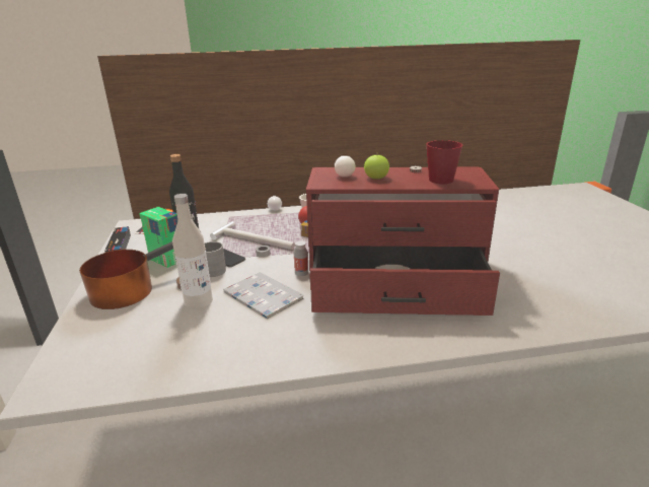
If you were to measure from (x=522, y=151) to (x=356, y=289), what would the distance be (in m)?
1.491

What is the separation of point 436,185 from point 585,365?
1.670 m

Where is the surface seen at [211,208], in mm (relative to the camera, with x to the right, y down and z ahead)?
(-508, -157, 2057)

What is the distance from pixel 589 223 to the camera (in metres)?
1.635

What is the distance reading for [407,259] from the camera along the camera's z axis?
1287mm

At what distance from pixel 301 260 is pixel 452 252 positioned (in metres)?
0.426

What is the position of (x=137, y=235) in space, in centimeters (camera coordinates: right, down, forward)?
(-66.7, -2.7, 163.1)

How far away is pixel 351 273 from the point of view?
1.096 m

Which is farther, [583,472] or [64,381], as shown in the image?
[583,472]

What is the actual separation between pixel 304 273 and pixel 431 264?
1.197 ft

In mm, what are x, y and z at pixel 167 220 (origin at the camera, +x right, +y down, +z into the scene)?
(-468, -68, 1367)

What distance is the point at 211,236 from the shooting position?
1.582 meters

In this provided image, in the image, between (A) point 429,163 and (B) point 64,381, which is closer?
(B) point 64,381

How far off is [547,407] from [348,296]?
1436 millimetres

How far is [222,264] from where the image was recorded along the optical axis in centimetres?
135.7

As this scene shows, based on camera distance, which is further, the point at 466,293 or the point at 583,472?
the point at 583,472

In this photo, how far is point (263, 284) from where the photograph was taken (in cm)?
128.8

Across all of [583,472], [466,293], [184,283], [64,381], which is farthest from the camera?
[583,472]

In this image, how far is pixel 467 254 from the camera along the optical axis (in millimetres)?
1268

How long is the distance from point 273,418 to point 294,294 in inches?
40.01

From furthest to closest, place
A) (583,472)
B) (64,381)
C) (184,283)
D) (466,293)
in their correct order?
1. (583,472)
2. (184,283)
3. (466,293)
4. (64,381)

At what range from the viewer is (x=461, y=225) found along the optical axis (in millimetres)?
1136

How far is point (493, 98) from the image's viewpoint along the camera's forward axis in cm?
205.6
